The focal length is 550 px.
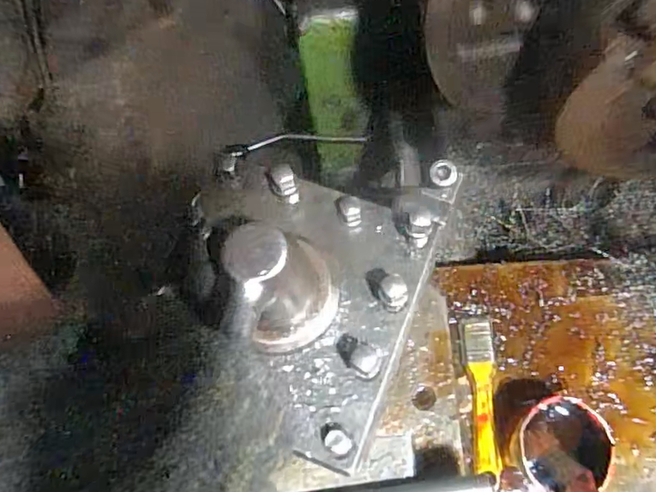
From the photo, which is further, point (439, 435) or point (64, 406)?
point (439, 435)

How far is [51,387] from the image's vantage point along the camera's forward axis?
18.5 cm

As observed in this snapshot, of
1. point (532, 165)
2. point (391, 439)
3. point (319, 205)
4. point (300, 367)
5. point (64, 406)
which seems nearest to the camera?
point (64, 406)

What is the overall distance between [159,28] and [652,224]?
63.82 inches

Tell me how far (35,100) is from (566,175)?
141.8 cm

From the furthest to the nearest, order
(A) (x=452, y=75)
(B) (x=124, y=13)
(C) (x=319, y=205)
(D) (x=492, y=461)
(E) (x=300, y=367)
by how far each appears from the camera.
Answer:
1. (B) (x=124, y=13)
2. (A) (x=452, y=75)
3. (D) (x=492, y=461)
4. (C) (x=319, y=205)
5. (E) (x=300, y=367)

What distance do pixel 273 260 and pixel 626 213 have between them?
542mm

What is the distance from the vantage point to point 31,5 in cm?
147.9

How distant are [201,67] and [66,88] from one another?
1.340 ft

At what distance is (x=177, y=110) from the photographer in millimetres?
1668

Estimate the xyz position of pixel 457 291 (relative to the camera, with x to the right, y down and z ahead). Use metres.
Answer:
(0.107, 0.038, 0.450)

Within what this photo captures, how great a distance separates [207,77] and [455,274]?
1.49 metres

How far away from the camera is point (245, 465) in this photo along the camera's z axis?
178 mm

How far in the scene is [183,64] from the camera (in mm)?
1739

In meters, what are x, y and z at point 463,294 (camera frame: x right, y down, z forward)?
(0.112, 0.040, 0.449)

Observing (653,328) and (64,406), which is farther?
(653,328)

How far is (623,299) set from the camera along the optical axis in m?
0.43

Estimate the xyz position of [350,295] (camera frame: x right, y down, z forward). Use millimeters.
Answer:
(12, 26, 294)

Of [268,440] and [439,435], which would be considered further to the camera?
[439,435]

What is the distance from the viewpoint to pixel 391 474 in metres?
0.35

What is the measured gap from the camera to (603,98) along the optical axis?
0.35 m

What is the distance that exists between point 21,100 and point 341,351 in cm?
155.0

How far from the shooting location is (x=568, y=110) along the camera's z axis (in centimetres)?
36.7
